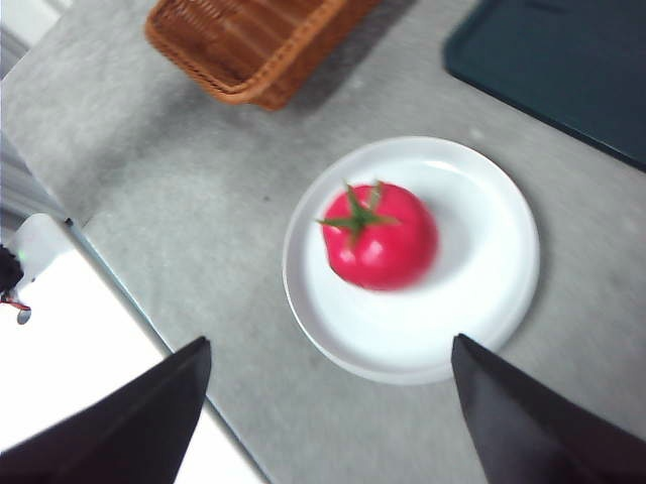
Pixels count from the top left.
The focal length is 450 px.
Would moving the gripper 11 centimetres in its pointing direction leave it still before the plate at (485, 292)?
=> yep
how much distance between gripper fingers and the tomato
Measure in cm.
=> roughly 17.5 centimetres
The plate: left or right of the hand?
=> Pretty sure it's right.
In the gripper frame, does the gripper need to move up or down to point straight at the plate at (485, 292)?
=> Move the gripper down.
